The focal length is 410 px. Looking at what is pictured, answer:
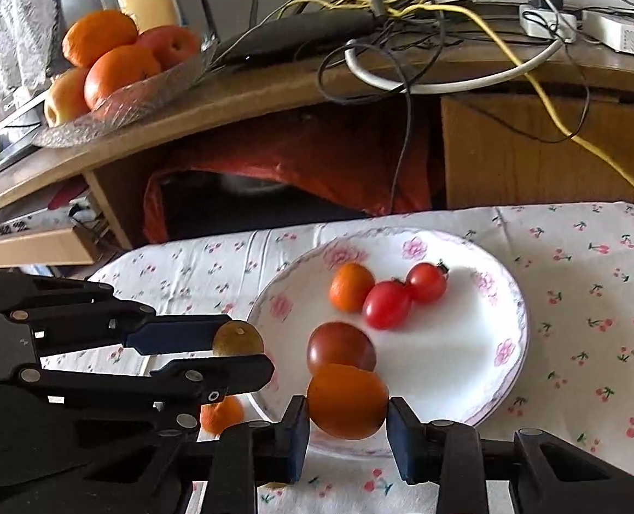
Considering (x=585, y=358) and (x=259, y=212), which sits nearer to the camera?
(x=585, y=358)

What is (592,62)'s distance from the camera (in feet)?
0.84

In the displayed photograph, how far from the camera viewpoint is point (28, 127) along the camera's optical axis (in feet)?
2.74

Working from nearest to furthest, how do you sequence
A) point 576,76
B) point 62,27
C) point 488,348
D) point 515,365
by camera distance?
point 515,365 < point 488,348 < point 576,76 < point 62,27

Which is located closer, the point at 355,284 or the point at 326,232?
the point at 355,284

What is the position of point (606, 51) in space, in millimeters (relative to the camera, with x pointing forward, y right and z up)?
(296, 284, 224)

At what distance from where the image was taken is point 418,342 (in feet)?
0.84

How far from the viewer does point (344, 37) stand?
1.275 ft

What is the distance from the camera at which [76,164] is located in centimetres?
39.7

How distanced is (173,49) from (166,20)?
15.2 centimetres

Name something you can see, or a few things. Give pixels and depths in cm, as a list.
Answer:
- smooth orange fruit [348, 401]: 13.2 cm

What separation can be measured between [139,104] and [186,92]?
73 mm

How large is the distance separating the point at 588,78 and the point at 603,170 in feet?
0.28

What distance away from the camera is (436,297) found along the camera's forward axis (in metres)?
0.27

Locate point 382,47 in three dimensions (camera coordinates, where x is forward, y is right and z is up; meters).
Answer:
(0.332, 0.055, 0.193)

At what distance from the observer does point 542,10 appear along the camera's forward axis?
32.5cm

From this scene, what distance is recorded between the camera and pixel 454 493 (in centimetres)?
6.1

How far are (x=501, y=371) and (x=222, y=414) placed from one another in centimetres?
16.9
